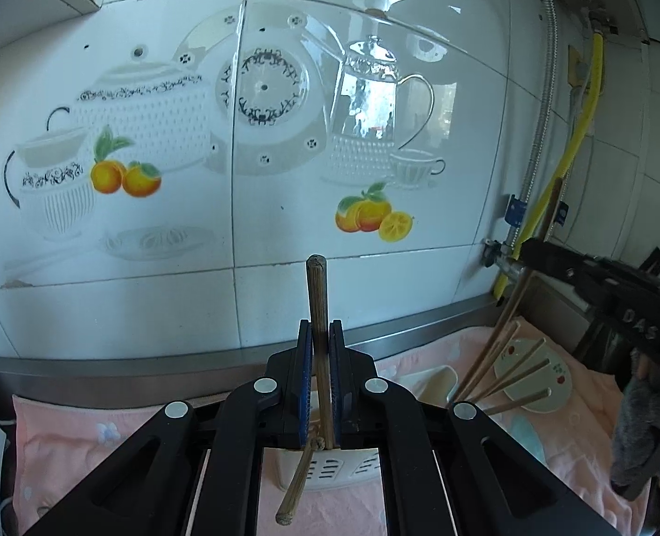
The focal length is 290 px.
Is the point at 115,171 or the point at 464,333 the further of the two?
the point at 464,333

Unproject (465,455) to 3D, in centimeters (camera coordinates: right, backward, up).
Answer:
(3.2, -5.2, -4.4)

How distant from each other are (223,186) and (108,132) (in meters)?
0.112

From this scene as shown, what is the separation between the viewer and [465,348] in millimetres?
466

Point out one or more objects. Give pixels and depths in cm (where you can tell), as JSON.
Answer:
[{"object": "white utensil holder", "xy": [332, 470], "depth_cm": 23.3}, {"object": "pink towel", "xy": [85, 440]}]

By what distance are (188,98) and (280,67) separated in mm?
76

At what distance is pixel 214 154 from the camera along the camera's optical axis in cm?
20.4

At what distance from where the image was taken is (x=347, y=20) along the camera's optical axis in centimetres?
17.9

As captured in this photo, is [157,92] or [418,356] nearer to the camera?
[157,92]

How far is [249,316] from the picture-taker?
0.300 meters

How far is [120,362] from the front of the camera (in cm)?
25.5

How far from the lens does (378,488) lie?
27.5cm

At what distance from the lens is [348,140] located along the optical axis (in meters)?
0.242

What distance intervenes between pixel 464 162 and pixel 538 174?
0.217m

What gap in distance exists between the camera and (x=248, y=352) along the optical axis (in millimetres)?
316

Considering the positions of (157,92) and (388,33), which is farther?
(388,33)

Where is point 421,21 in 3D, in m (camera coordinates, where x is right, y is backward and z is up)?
(0.095, -0.197, 0.246)

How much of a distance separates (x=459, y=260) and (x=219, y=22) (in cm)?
41.0
